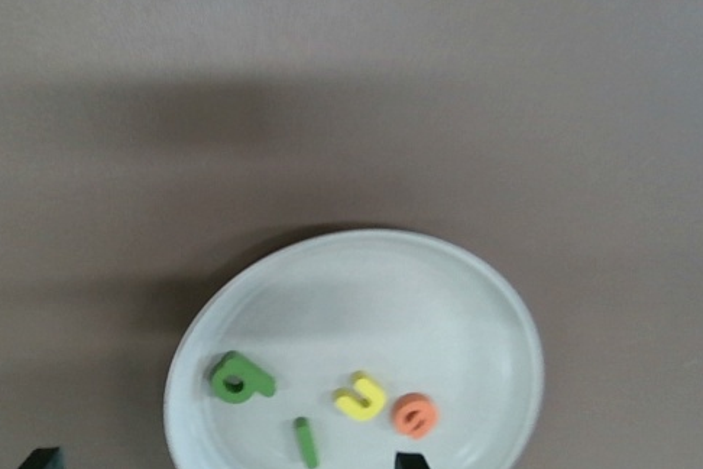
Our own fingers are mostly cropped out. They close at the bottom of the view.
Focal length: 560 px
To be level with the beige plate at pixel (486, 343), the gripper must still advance 137 mm.
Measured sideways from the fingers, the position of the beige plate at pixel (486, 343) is 128 mm to the right.
